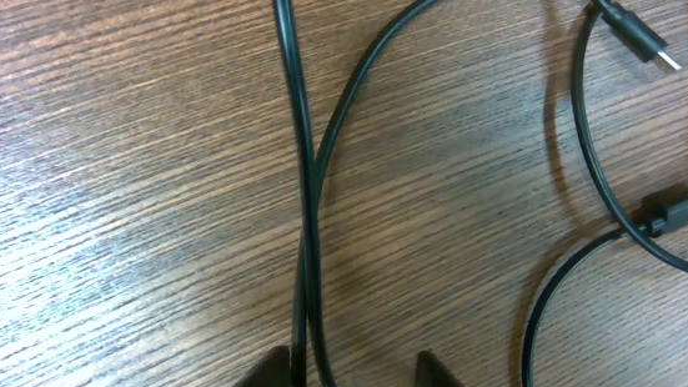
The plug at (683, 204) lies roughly 133 millimetres from the fingertips.
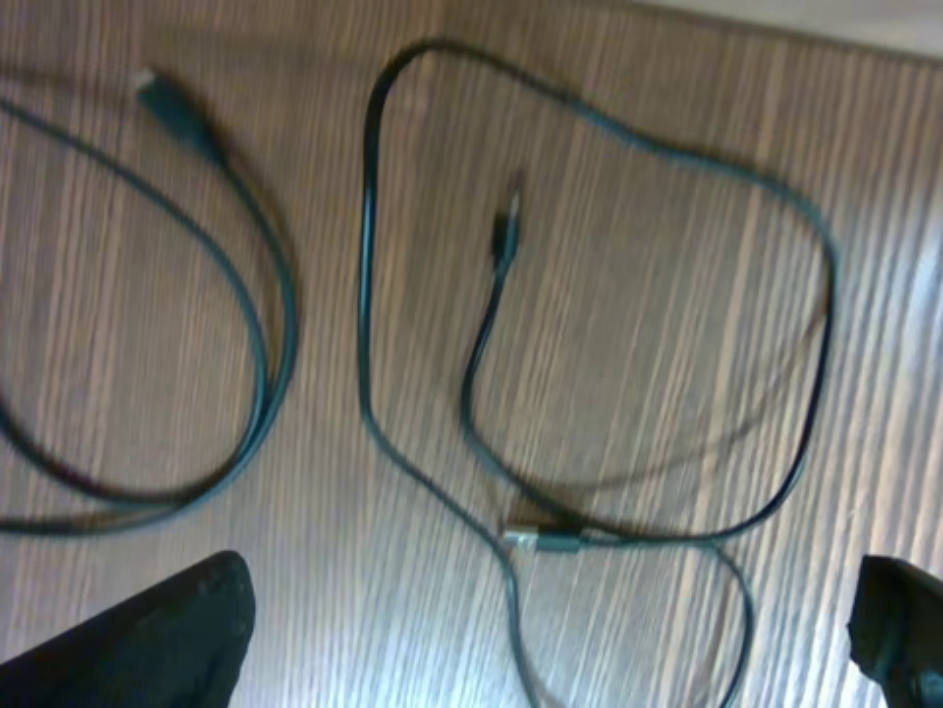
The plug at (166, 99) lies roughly 222 millimetres from the fingertips.
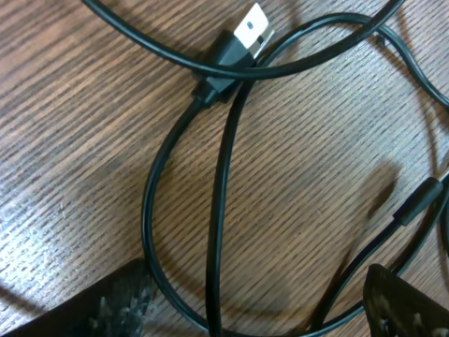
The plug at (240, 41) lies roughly 74 millimetres from the fingertips.
